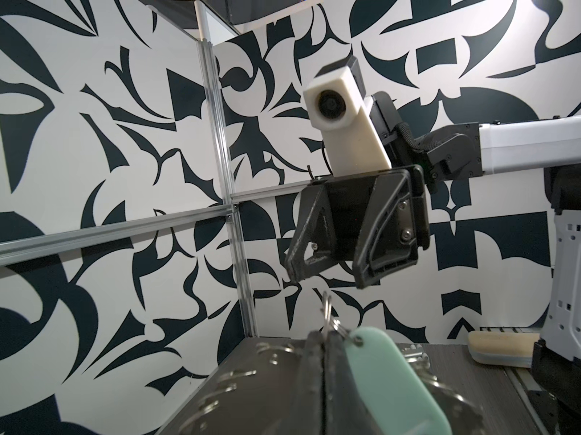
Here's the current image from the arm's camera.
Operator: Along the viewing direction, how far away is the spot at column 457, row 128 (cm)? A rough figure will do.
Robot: 24 centimeters
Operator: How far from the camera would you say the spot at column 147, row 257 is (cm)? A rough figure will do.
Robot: 62 centimeters
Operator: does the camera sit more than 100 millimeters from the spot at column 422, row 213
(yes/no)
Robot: Yes
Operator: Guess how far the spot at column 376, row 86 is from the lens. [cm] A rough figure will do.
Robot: 64 centimeters
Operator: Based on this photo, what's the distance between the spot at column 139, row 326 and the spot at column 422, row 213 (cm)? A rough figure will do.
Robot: 64 centimeters
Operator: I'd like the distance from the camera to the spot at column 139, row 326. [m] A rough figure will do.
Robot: 0.60 meters
